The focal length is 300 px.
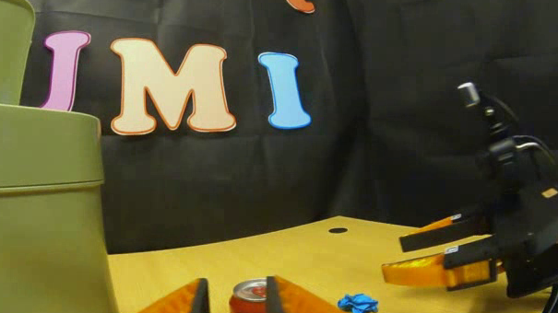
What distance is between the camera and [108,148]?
0.602 m

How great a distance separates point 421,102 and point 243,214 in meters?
0.698

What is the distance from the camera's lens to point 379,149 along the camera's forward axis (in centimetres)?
96.7

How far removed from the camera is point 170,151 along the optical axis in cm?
69.2

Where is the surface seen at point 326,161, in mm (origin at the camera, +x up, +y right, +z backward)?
(-20, 163, -989)

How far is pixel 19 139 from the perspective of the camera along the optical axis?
0.295 ft

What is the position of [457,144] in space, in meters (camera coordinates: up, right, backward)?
(0.040, 0.565, -0.812)

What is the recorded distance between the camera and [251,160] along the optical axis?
2.711 feet

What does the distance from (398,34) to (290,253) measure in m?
0.939

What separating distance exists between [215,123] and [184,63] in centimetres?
20.9

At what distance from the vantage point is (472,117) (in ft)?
2.617

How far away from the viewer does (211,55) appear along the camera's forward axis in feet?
2.574

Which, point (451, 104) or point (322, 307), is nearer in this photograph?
point (322, 307)

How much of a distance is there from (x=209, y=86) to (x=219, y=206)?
374 mm

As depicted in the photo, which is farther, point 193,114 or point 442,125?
point 442,125

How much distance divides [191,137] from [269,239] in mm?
364

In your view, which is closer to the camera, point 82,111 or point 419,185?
point 82,111

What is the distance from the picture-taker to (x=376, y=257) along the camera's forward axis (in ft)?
1.773

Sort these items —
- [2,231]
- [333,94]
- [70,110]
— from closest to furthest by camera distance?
[2,231], [70,110], [333,94]

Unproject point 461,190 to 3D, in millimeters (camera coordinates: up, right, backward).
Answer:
(-118, 567, -782)

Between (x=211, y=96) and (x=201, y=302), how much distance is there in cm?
72.5

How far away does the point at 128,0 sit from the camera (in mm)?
646

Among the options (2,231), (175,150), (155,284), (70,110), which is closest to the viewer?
(2,231)
